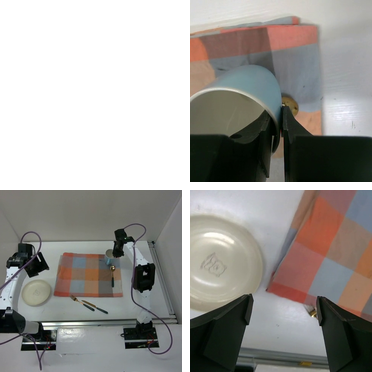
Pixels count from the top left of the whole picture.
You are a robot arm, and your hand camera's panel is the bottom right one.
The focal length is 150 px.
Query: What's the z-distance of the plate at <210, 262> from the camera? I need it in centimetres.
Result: Seen from the camera, the plate at <210, 262> lies at a depth of 32.0 cm.
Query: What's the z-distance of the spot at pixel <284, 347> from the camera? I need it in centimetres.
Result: Seen from the camera, the spot at pixel <284, 347> lies at a depth of 43.2 cm.
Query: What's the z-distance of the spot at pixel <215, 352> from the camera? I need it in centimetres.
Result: Seen from the camera, the spot at pixel <215, 352> lies at a depth of 8.6 cm.
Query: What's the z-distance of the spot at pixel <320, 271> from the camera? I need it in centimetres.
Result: Seen from the camera, the spot at pixel <320, 271> lies at a depth of 37.6 cm.
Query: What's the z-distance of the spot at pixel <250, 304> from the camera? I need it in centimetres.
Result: Seen from the camera, the spot at pixel <250, 304> lies at a depth of 15.6 cm.
